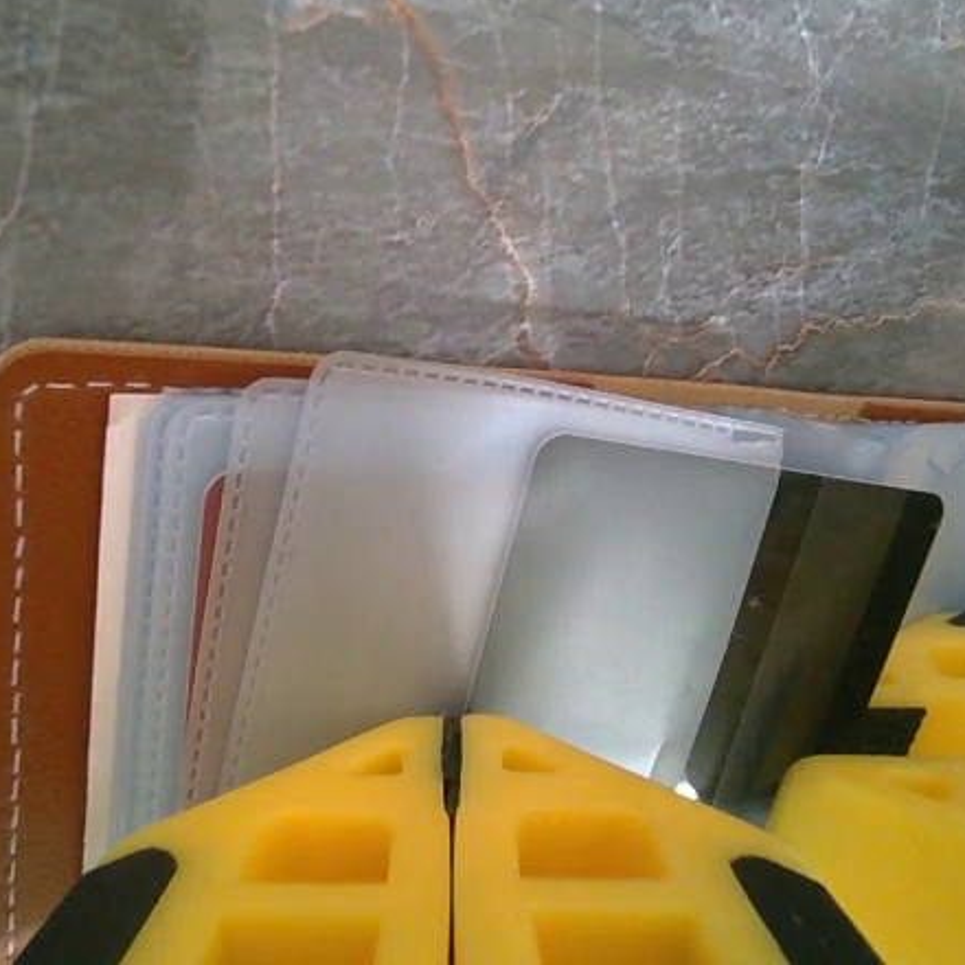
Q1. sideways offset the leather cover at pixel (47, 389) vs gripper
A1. 34mm to the left

